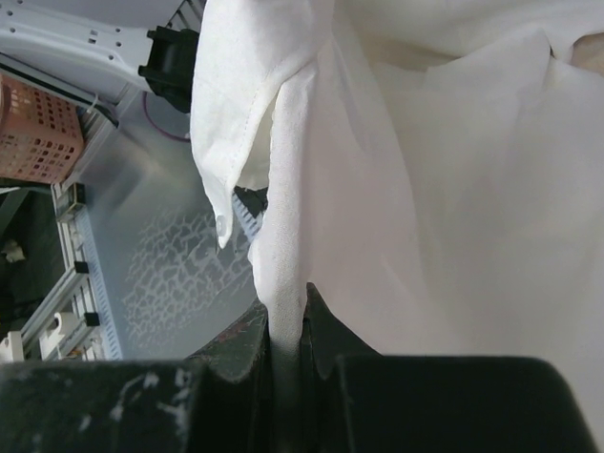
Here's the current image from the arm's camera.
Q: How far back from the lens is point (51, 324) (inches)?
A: 31.2 in
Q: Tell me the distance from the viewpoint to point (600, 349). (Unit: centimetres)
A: 28.1 cm
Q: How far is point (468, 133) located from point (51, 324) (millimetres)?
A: 876 mm
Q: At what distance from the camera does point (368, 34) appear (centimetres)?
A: 37.1 cm
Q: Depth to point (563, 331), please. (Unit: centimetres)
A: 29.5 cm
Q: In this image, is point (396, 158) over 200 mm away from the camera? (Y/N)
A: Y
